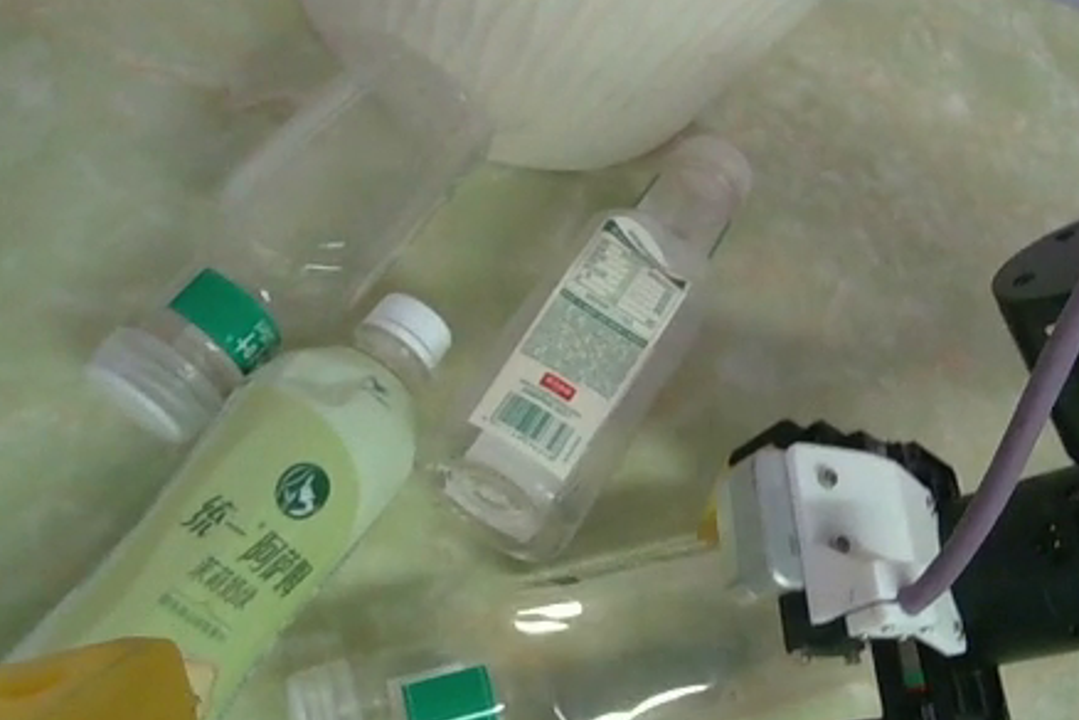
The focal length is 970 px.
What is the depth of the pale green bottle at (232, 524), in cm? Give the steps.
True span ≈ 5.5 cm
Edge pixels: (176, 476), (314, 594)
Span in the image = √((314 - 176)² + (594 - 476)²) = 182 px
Depth = focal length · true span / span in the image = 970 · 5.5 / 182 = 29.3 cm
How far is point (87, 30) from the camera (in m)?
0.372
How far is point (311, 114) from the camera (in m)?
0.354
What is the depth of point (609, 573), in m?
0.390
